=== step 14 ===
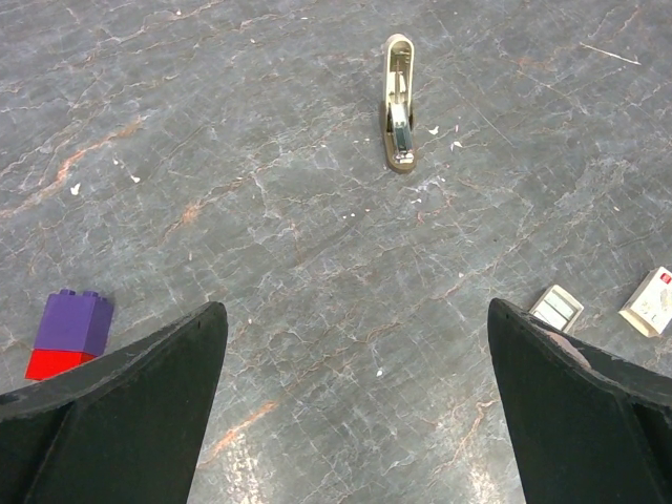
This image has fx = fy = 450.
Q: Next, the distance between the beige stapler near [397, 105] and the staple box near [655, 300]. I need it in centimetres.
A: About 27.2 centimetres apart.
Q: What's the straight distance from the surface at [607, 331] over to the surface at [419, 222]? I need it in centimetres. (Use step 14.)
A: About 18.0 centimetres, straight-line.
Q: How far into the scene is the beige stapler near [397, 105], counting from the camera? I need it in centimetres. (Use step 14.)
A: I'd say 39.7 centimetres.
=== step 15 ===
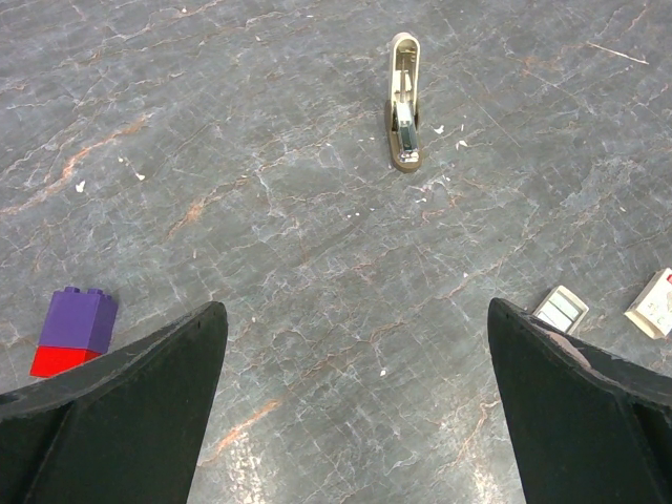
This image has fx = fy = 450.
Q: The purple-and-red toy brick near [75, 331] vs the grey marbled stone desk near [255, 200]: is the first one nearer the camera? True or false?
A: True
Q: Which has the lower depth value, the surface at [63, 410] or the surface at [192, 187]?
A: Should be the surface at [63, 410].
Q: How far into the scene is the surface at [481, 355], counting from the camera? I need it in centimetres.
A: Its depth is about 35.0 centimetres.
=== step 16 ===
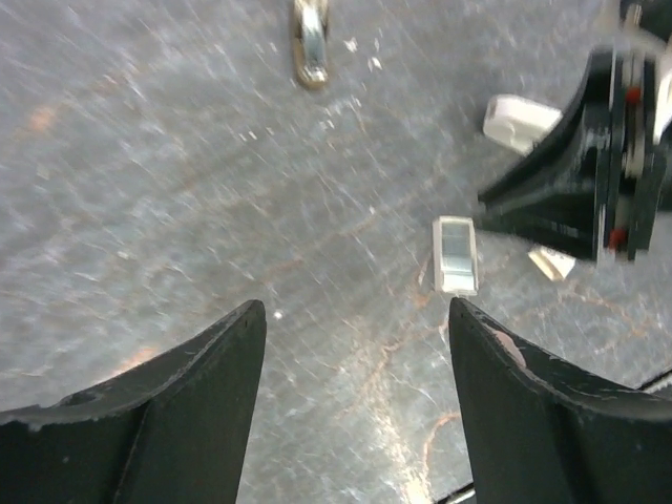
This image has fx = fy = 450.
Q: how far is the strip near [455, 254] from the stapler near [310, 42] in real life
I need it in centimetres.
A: Somewhere around 19.6 centimetres.
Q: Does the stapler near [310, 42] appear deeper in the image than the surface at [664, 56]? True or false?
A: True
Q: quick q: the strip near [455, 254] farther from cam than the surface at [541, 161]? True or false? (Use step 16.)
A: True
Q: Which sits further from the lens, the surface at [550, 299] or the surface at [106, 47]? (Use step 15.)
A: The surface at [106, 47] is deeper.
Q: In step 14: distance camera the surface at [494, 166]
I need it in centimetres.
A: It's roughly 41.1 centimetres from the lens.
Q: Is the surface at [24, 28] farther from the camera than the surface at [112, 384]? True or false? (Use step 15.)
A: True
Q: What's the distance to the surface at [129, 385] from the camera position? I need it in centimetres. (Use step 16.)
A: Its depth is about 8.4 centimetres.
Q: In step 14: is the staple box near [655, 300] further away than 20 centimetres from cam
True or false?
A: True
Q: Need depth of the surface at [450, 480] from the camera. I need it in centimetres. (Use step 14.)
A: Somewhere near 31.9 centimetres.
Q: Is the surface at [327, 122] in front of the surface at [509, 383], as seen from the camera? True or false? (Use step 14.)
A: False
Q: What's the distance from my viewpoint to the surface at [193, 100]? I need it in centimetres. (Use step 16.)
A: The surface at [193, 100] sits about 33.0 centimetres away.
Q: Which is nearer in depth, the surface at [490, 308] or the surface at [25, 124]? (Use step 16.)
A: The surface at [25, 124] is the nearer one.
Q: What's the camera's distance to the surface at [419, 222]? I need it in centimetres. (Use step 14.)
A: Around 38.8 centimetres.
